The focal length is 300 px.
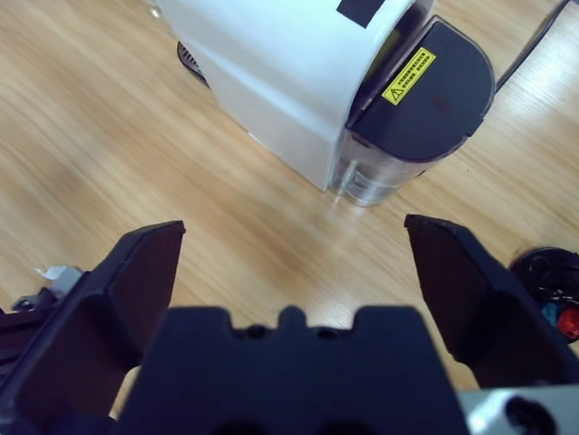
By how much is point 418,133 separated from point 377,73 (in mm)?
50

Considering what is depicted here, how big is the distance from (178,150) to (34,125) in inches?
8.36

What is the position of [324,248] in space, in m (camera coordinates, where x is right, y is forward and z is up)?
(0.043, 0.359, -0.039)

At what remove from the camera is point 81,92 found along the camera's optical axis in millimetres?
415

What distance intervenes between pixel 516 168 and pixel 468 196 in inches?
2.71

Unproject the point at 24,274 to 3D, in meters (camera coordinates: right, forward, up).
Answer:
(-0.344, 0.376, -0.074)

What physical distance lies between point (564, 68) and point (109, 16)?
2.034ft

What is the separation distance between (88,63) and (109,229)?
239 millimetres

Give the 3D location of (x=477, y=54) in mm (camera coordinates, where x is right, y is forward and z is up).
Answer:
(130, 208, 112)

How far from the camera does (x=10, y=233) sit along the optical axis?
386 mm

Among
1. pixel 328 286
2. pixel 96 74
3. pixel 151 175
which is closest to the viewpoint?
pixel 328 286

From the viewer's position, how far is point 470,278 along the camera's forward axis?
80 millimetres

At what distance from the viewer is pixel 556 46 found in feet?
1.263

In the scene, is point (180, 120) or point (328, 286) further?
point (180, 120)

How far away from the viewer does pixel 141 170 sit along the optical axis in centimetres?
39.1

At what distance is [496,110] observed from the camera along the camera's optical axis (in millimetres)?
376

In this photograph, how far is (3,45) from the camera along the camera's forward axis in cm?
43.8

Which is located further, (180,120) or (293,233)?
(180,120)

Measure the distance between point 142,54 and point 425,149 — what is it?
15.99 inches

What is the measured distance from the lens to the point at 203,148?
0.391 metres

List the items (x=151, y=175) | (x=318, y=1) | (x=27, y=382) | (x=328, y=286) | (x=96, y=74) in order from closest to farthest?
(x=27, y=382) → (x=318, y=1) → (x=328, y=286) → (x=151, y=175) → (x=96, y=74)

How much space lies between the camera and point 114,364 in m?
0.078

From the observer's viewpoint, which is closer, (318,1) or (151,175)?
(318,1)
